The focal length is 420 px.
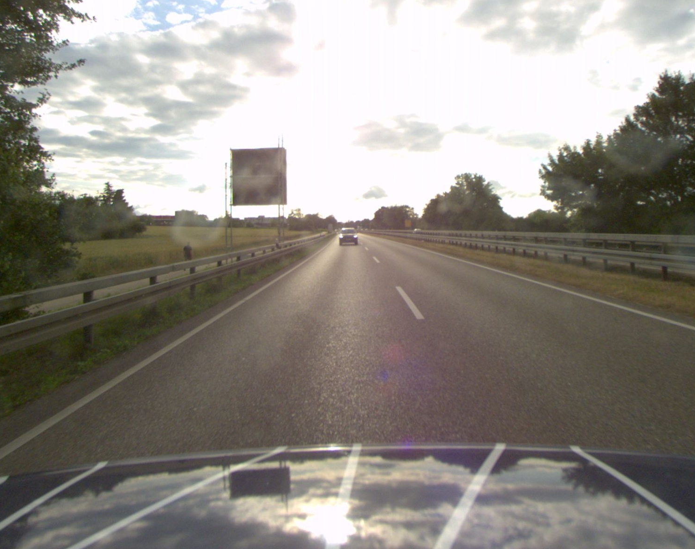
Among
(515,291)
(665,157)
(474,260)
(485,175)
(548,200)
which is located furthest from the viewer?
(485,175)

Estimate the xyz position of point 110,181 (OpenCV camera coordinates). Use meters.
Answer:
(-40.31, -15.99, 72.08)

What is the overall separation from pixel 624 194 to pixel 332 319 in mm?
31709

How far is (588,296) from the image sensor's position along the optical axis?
911 cm

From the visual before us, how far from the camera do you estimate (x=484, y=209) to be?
64.5 meters

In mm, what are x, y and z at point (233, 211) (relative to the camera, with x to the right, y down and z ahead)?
(-7282, -4052, 27008)

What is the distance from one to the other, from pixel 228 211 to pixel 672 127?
89.3 ft

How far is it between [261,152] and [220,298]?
1856 cm

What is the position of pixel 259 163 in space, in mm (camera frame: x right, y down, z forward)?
(-5708, -7217, 27028)

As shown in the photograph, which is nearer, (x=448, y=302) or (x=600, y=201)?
(x=448, y=302)

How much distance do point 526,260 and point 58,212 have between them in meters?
16.7

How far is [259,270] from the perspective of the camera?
57.9 ft

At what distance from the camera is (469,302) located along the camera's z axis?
29.7 feet

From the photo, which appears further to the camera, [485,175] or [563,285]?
[485,175]

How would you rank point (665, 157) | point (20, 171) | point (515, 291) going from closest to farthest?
point (20, 171), point (515, 291), point (665, 157)

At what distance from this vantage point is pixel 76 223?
29.9ft

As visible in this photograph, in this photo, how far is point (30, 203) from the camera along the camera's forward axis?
266 inches

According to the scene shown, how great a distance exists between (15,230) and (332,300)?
607 cm

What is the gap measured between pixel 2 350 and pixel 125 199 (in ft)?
254

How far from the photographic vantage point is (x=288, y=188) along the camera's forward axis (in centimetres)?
2718

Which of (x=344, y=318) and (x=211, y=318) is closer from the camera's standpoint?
(x=344, y=318)

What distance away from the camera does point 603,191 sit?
32.8 meters

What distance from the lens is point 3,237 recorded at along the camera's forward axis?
24.1ft
